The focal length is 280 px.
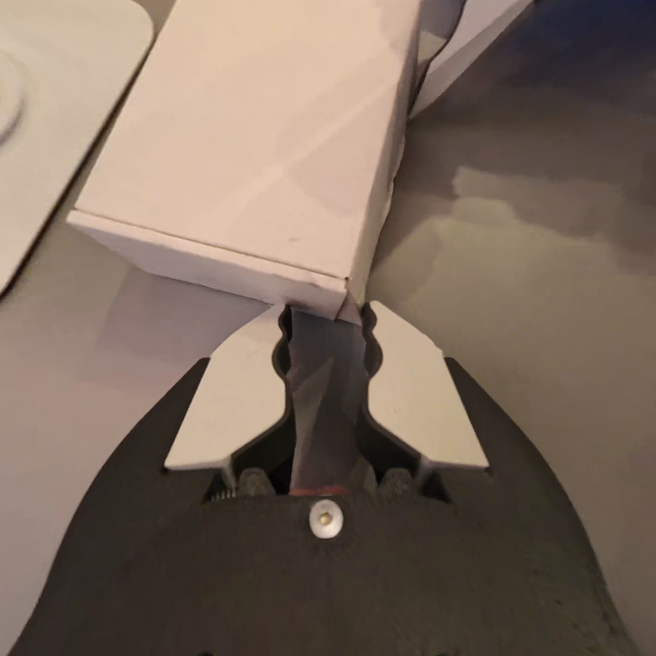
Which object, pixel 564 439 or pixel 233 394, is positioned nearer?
pixel 233 394

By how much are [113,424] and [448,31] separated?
0.327 metres

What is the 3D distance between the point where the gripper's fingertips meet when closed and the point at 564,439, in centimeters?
14.4

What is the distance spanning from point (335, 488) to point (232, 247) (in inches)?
4.78

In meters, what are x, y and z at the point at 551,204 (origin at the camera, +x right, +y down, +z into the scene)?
(0.140, -0.077, 0.173)

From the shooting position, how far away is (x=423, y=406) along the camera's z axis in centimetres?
7.5

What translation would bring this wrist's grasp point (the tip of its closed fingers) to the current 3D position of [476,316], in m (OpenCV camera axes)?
(0.085, 0.004, 0.015)

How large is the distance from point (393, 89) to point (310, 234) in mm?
74

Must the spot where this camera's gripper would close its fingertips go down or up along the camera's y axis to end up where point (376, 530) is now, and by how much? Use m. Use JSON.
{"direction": "down", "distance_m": 0.045}

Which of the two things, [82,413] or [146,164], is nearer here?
[146,164]

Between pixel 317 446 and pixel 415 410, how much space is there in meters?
0.083

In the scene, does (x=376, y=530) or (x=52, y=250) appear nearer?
(x=376, y=530)

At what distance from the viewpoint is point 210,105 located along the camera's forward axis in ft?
0.361

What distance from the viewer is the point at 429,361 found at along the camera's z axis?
3.55 inches

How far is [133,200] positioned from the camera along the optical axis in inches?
4.04

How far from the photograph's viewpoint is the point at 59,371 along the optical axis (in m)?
0.141

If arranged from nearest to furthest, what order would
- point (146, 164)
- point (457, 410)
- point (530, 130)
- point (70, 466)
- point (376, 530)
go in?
point (376, 530) < point (457, 410) < point (146, 164) < point (70, 466) < point (530, 130)

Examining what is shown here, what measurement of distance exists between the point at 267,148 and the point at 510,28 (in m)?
0.230

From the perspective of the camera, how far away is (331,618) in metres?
0.039

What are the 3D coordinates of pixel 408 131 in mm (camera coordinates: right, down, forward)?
(52, -127, 178)

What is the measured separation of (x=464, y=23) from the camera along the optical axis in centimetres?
12.9

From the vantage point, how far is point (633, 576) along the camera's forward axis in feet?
0.445

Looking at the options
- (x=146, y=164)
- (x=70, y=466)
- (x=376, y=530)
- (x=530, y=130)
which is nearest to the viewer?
(x=376, y=530)

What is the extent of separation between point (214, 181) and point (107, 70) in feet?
0.512

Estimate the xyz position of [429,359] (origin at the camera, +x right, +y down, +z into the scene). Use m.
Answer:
(0.033, 0.011, 0.091)

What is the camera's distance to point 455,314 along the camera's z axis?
0.515ft

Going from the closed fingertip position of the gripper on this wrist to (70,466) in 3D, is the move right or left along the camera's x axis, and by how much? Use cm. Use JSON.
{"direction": "left", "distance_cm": 12.5}
